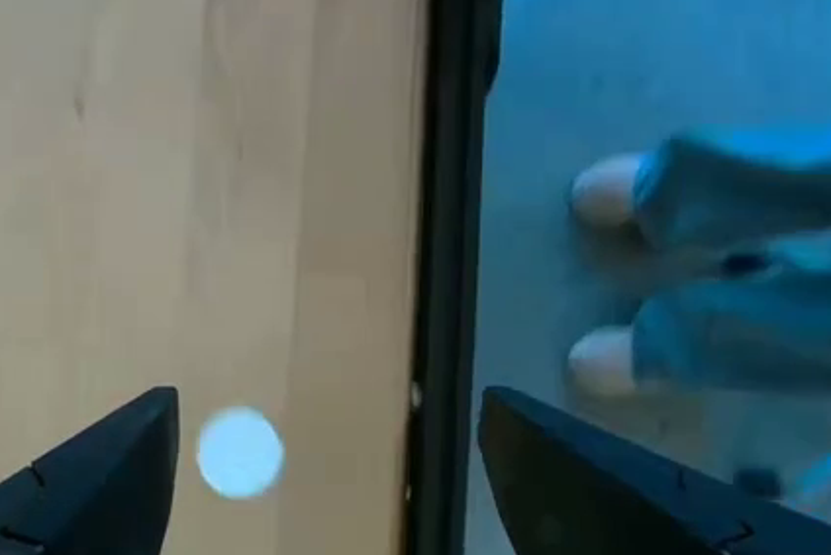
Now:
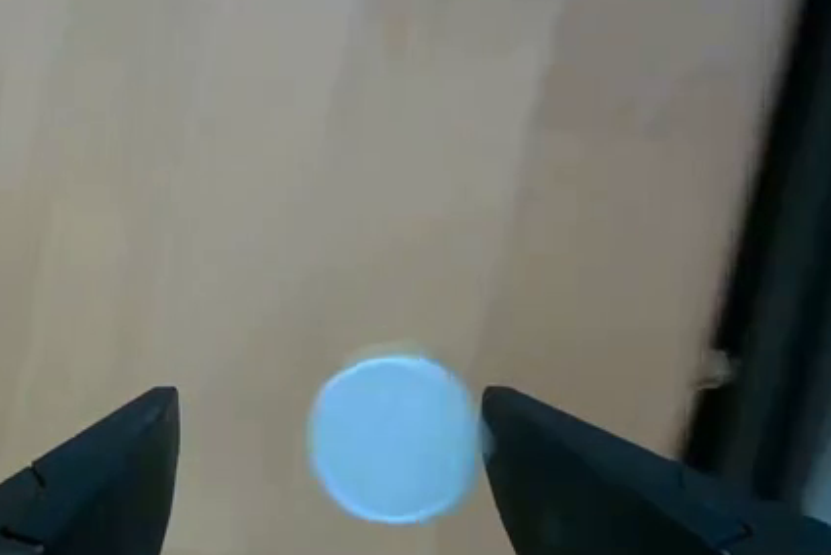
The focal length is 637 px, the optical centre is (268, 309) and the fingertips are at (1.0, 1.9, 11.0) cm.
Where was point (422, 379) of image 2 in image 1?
[257, 427]
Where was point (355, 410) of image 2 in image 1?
[222, 444]
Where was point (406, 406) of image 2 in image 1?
[249, 441]
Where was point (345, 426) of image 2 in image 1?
[217, 453]
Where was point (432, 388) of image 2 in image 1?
[262, 432]
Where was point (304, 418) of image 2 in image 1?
[192, 451]
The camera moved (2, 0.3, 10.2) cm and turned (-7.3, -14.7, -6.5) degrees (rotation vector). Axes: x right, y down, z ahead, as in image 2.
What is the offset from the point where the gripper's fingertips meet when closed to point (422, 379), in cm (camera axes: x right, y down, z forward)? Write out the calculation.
Same point in image 1: (257, 427)
Lens distortion: small
Without the rotation = (257, 427) rotated by (7.3, 14.7, 6.5) degrees = (413, 354)
Shift in y = 354 − 379 = -25 px
Pixels from centre = 354 − 309 = 45 px
Depth = (focal length × move down − pixels from centre × move ahead) / shift = (637 × 0.3 − 45 × 10.2) / (-25) = (191.1 − 459) / (-25) = -267.9 / (-25) = 10.7 cm
Right of the camera = (x − centre x) × depth / focal length = (422 − 268) × 10.7 / 637 = 2.6 cm
Down from the camera = (y − centre y) × depth / focal length = (379 − 309) × 10.7 / 637 = 1.2 cm
Offset = (right, down, depth) − fingertips = (2.6, 1.2, 10.7) − (1.0, 1.9, 11.0) = (1.6, -0.7, -0.3) cm
Would the fingertips close on that exact spot? yes
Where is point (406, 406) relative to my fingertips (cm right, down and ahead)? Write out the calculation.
Same point in image 1: (249, 441)
Lens distortion: small, but the shift is too small to rely on once the turn is undone
Depth ≈ 10.0 cm
Right of the camera = (x − centre x) × depth / focal length = (406 − 268) × 10.0 / 637 = 2.2 cm
Down from the camera = (y − centre y) × depth / focal length = (406 − 309) × 10.0 / 637 = 1.5 cm
Offset = (right, down, depth) − fingertips = (2.2, 1.5, 10.0) − (1.0, 1.9, 11.0) = (1.2, -0.4, -1.0) cm
Would the fingertips close on that exact spot? yes
